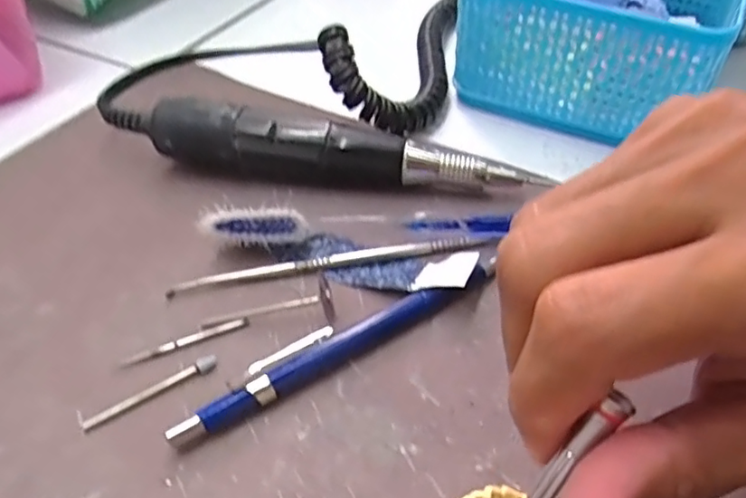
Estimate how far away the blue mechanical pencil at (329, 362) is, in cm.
20.5
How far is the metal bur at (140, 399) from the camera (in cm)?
19.1
